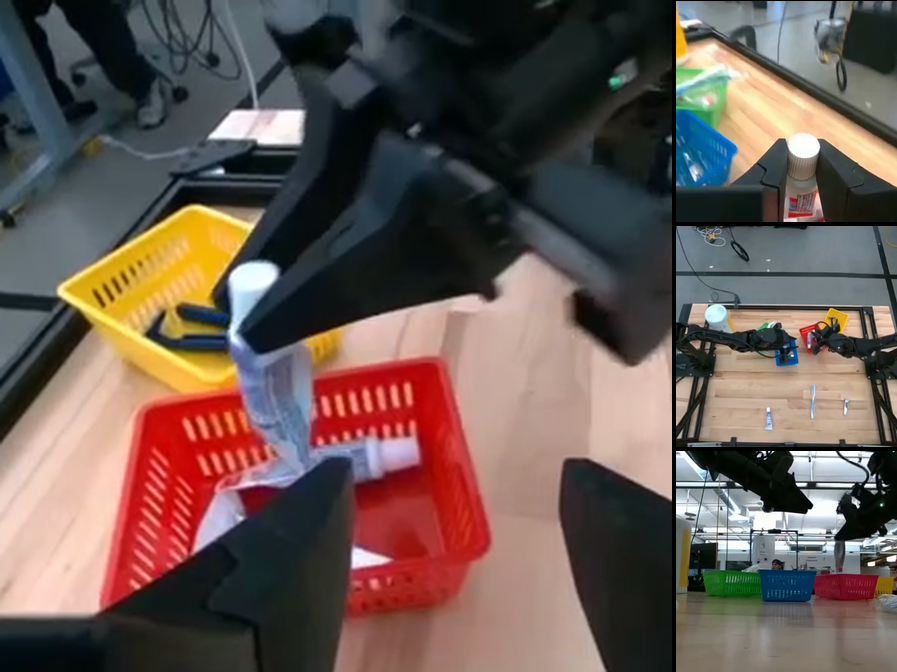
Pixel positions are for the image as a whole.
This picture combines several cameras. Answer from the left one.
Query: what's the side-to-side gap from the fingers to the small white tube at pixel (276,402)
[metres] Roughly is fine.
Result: Left 0.05 m.
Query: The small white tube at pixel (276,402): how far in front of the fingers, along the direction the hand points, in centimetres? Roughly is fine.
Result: 12 cm.
